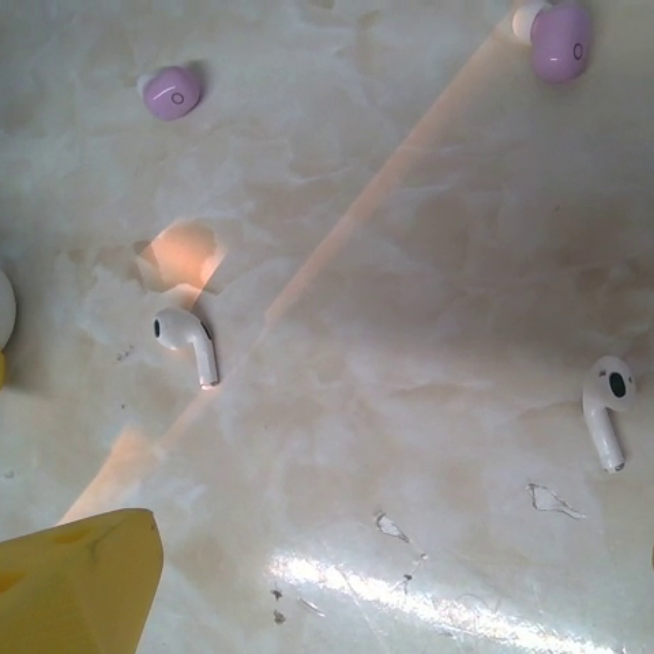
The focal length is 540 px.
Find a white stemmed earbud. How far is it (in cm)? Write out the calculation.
Location: (188, 342)
Opposite edges: (158, 311), (217, 370)
Span in pixels = √((217 − 158)² + (370 − 311)²) = 83 px
Physical span ≈ 3.0 cm
Distance = focal length × physical span ÷ span in pixels = 540 × 3.0 ÷ 83 = 19.5 cm
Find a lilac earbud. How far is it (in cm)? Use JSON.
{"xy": [175, 93], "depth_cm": 19.6}
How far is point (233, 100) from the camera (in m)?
0.201
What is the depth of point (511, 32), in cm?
16.7
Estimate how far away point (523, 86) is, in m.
0.166
